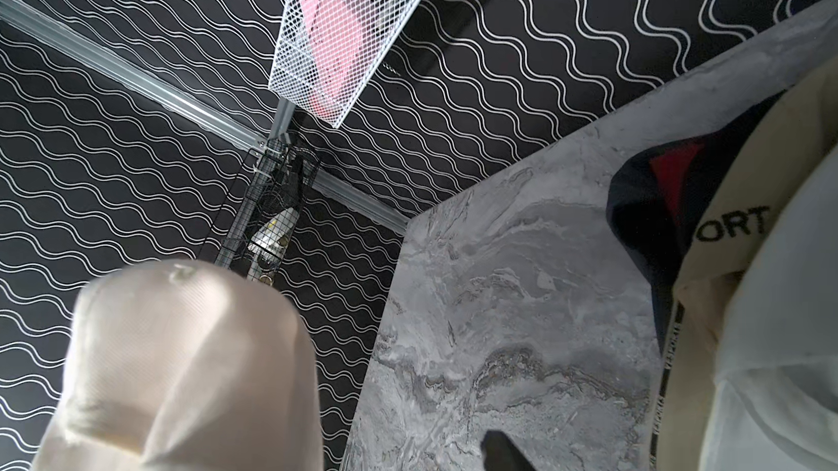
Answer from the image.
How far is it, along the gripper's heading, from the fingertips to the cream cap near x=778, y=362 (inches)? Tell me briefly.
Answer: The approach-axis offset between the TCP and the cream cap near x=778, y=362 is 1.7 inches.
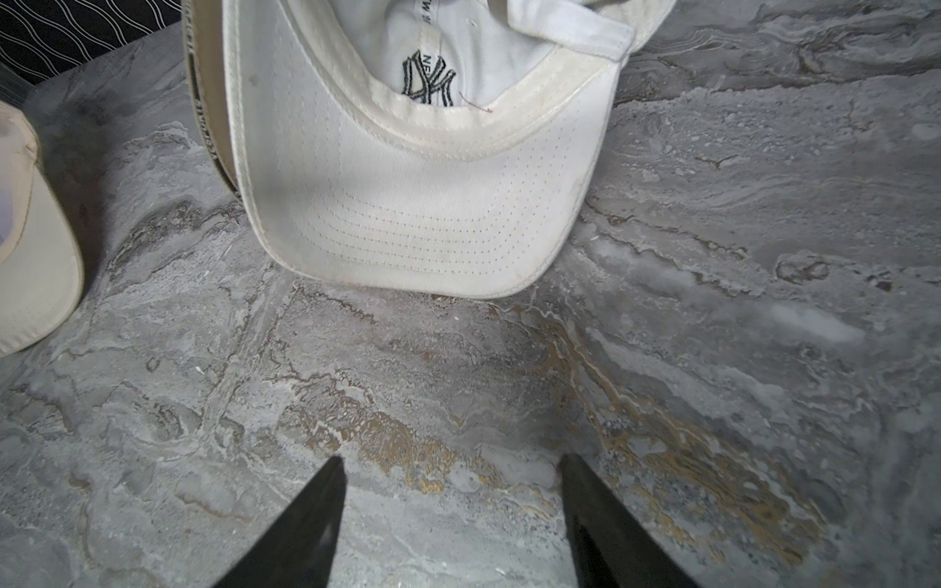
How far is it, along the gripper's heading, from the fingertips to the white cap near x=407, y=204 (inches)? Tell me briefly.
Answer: The approach-axis offset between the TCP and the white cap near x=407, y=204 is 5.3 inches.
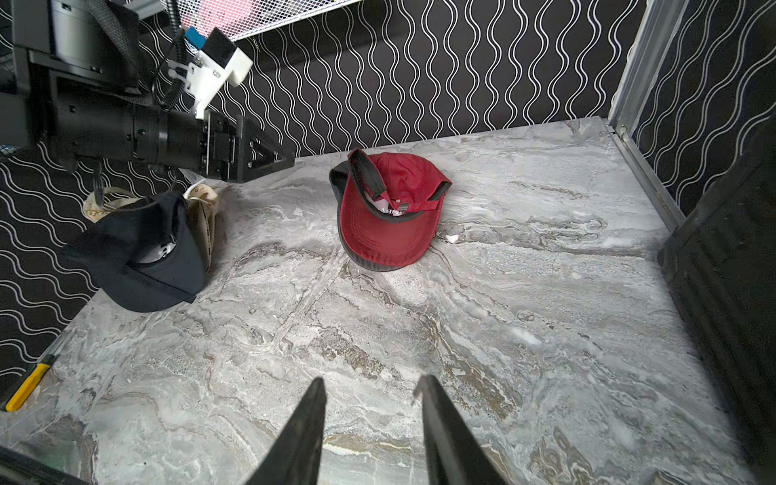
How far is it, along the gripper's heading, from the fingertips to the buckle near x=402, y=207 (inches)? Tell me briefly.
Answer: The approach-axis offset between the TCP and the buckle near x=402, y=207 is 16.3 inches.
